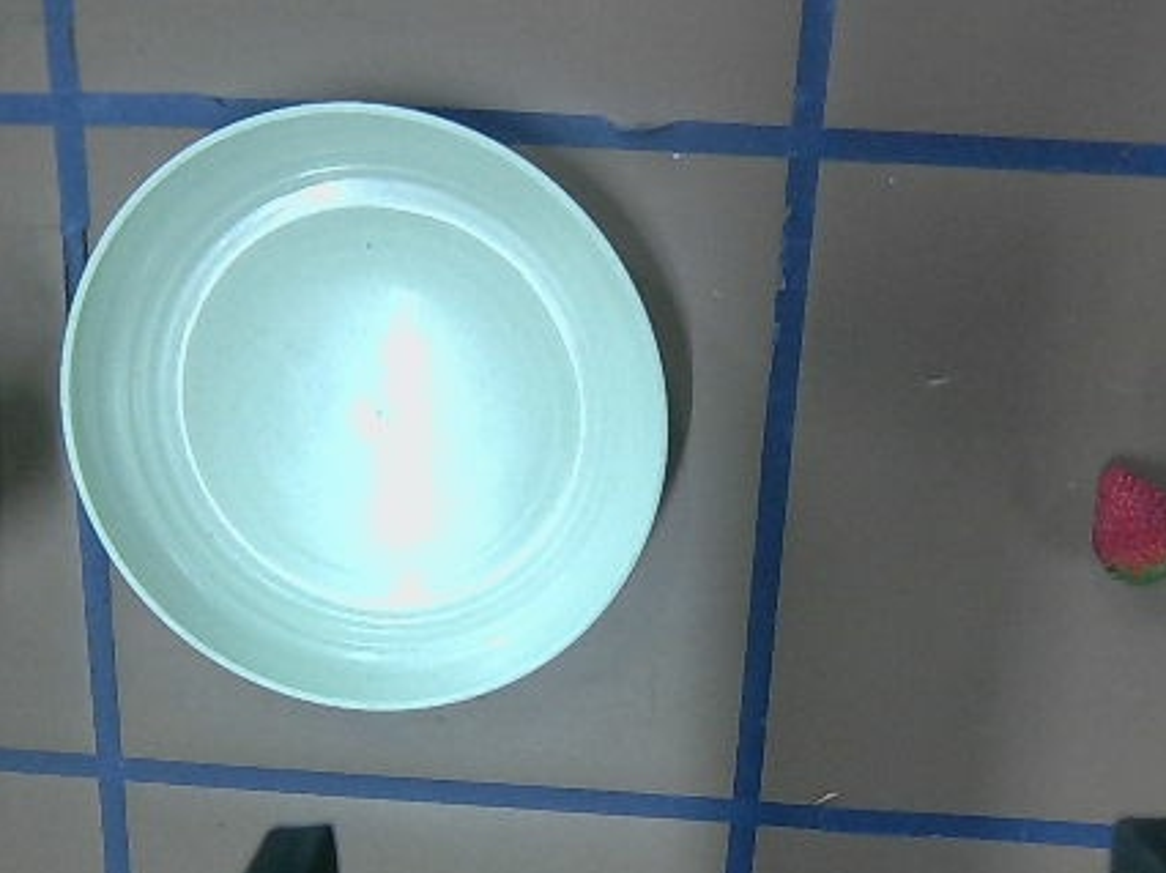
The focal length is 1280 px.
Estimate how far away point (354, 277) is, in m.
0.42
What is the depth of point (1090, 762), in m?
0.46
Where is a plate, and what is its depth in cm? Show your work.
Position in the image: (368, 406)
Edge pixels: (364, 105), (364, 707)
Size in the image = 707 − 105 = 602 px
Real size ≈ 19.5 cm
Depth = focal length × real size ÷ size in the image = 1280 × 19.5 ÷ 602 = 41.5 cm
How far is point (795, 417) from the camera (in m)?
0.43
